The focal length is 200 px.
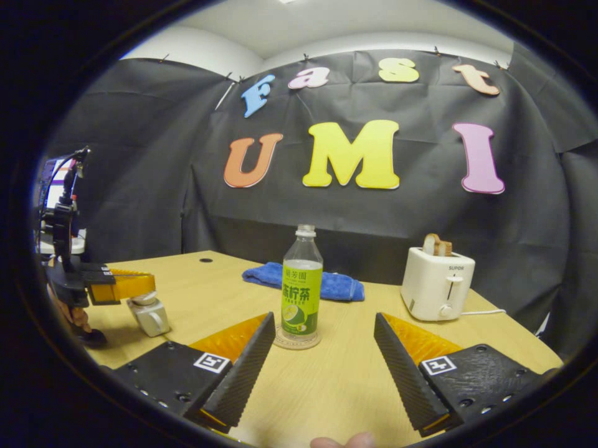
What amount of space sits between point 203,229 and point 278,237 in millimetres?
503

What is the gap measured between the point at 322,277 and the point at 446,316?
379 millimetres

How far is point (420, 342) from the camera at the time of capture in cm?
8.0

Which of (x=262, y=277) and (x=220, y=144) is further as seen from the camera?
(x=220, y=144)

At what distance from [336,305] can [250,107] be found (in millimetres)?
1264

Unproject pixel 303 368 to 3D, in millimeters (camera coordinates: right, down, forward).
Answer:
(-4, 224, 208)

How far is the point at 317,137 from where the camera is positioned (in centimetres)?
74.4

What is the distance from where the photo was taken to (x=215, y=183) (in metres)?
1.00

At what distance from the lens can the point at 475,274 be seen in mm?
430

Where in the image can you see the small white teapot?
(151, 317)

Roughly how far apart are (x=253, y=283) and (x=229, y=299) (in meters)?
0.13

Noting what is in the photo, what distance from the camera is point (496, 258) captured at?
38.7 centimetres

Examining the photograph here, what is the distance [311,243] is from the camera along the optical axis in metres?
0.29

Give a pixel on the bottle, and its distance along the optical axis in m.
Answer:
(301, 286), 0.270 m

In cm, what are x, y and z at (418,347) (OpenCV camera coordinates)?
(6.3, 7.9, 7.5)

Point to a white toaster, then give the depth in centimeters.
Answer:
(436, 283), 31.2 centimeters

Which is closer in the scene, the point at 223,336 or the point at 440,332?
the point at 223,336

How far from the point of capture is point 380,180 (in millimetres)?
606

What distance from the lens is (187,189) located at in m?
1.09

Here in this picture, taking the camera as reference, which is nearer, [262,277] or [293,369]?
[293,369]
